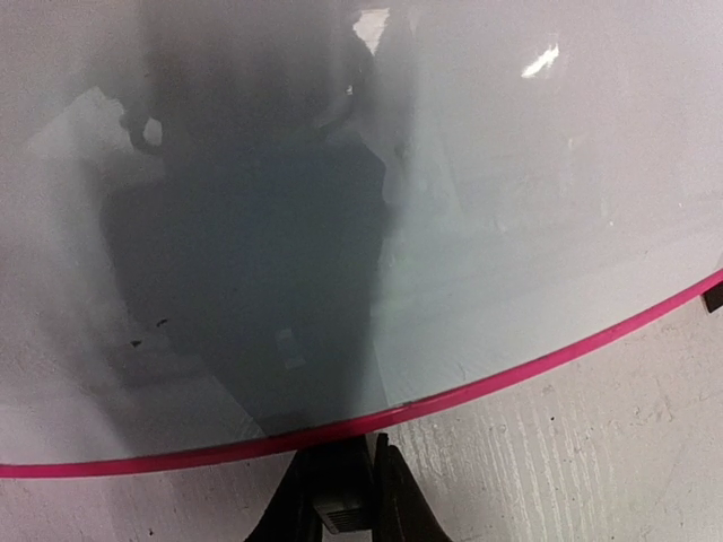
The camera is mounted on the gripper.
Query: What is the distance between the camera and the point at (183, 411)?
A. 5 cm
B. 1 cm
C. 10 cm
D. 2 cm
Result: C.
Query: What is the distance between the camera and the point at (472, 372)?
A. 10 cm
B. 7 cm
C. 4 cm
D. 3 cm
Result: A.
Query: What is the distance between the camera and the point at (548, 499)?
A. 15 cm
B. 9 cm
Result: B.
